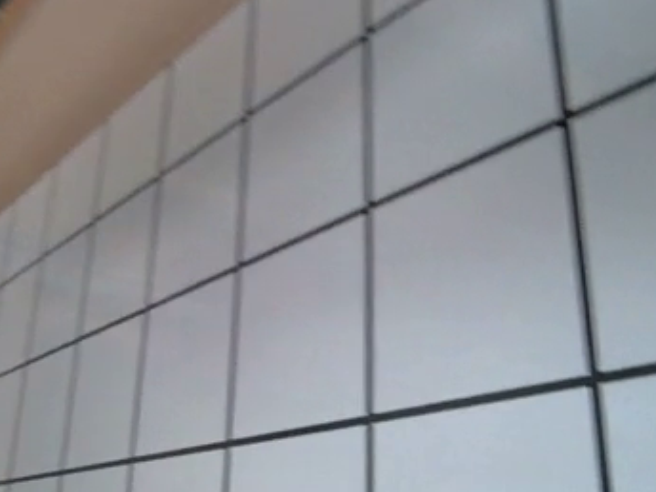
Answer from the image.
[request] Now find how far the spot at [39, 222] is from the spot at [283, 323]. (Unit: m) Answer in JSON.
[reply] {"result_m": 0.407}
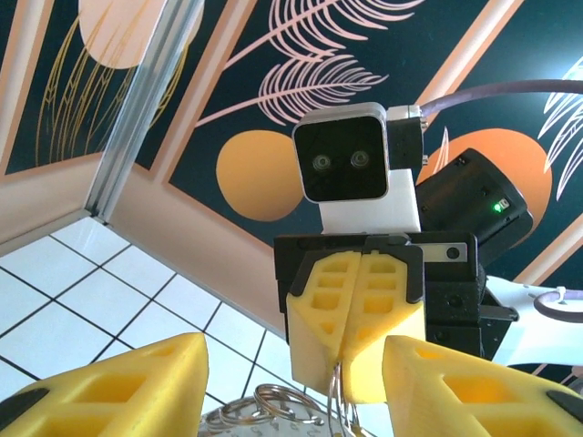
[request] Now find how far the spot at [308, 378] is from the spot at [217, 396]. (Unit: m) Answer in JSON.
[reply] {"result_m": 0.445}
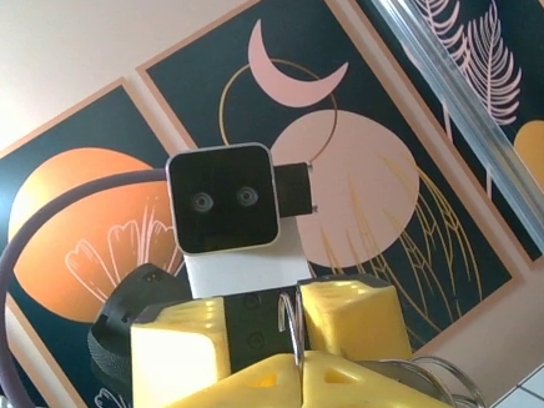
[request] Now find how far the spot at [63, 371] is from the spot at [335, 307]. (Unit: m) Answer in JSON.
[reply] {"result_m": 0.730}
